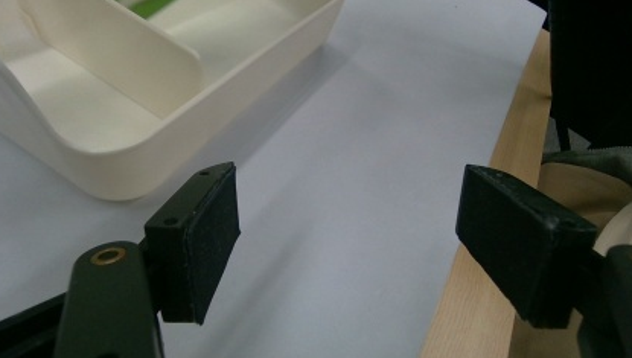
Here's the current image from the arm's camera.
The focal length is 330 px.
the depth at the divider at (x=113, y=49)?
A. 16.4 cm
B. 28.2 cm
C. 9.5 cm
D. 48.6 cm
A.
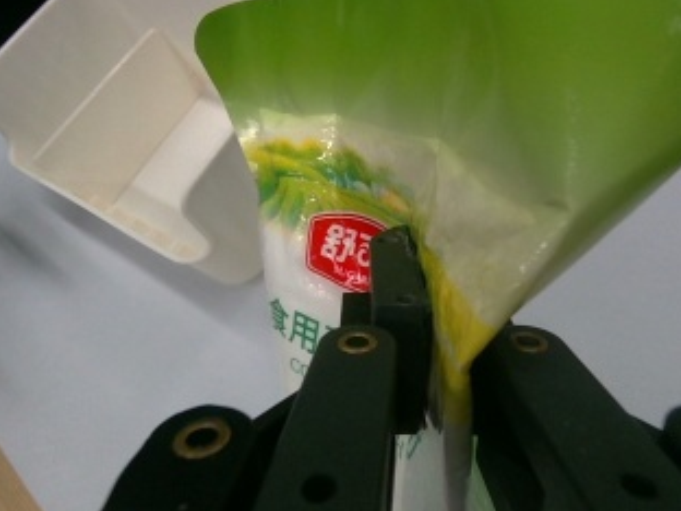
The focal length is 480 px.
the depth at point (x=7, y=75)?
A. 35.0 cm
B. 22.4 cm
A.
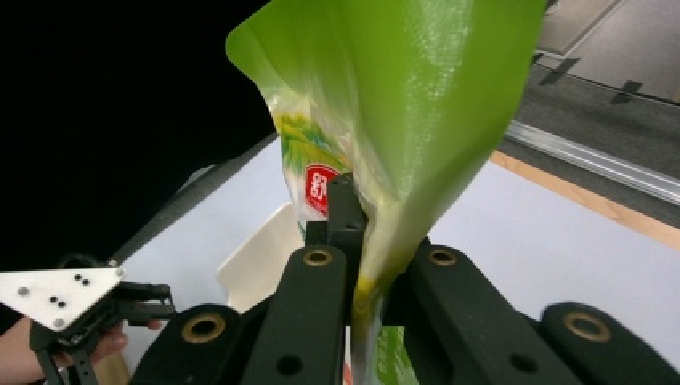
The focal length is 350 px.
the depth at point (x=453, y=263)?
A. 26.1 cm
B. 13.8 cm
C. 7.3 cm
C.
